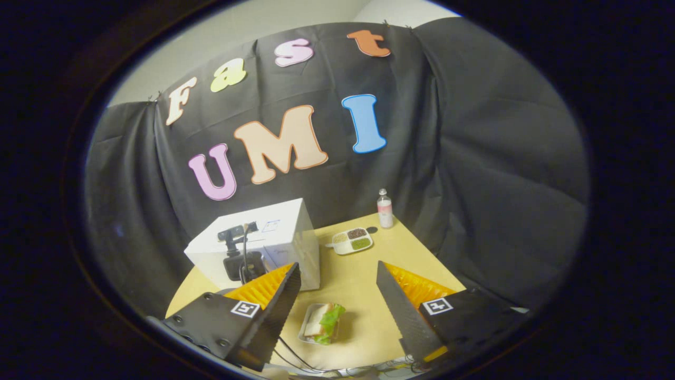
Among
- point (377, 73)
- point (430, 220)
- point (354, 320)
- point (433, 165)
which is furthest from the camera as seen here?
point (430, 220)

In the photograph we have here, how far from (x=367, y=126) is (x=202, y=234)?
831 millimetres

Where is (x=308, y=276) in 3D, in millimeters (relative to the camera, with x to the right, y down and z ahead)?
(-85, 256, 411)

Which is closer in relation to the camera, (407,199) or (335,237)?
(335,237)

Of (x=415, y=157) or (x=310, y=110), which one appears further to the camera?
(x=415, y=157)

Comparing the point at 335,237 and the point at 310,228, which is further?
the point at 335,237

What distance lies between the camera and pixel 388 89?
616mm

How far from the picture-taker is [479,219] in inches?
25.04

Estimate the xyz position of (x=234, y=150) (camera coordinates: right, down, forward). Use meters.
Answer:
(-0.471, -0.226, 0.634)

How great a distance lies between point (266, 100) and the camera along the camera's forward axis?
1.874 ft

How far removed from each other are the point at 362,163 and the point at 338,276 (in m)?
0.54

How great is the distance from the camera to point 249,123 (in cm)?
59.5

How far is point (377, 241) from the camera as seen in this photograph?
640mm

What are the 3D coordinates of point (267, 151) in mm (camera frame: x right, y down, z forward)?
(-306, -208, 654)

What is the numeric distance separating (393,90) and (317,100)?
1.179 feet

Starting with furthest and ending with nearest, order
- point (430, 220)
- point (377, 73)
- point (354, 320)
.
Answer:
1. point (430, 220)
2. point (377, 73)
3. point (354, 320)

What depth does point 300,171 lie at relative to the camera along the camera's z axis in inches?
28.11

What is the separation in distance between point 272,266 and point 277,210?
0.22 m

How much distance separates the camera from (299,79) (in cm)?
55.5

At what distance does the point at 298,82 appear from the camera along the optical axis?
56.1 cm

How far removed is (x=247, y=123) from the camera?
1.950ft

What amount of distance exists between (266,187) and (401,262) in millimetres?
654

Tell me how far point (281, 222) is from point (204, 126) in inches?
27.18
